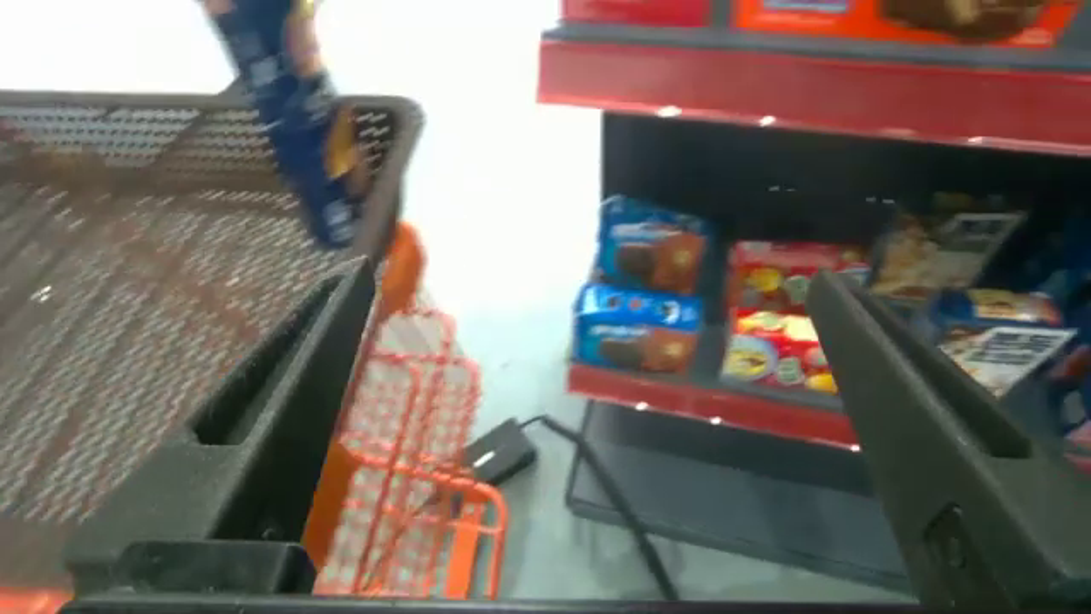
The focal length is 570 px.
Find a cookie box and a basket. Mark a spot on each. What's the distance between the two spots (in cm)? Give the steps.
Cookie box: at (638, 326), depth: about 61.7 cm
Basket: at (161, 261), depth: about 46.0 cm
Difference in the image plane: about 42.0 cm
Depth difference = 61.7 - 46.0 = 15.7 cm
Distance = sqrt(difference in the image plane^2 + depth difference^2) = sqrt(42.0^2 + 15.7^2) = 44.8 cm
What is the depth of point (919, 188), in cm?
61.1
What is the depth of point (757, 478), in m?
1.065
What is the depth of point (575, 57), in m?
0.361
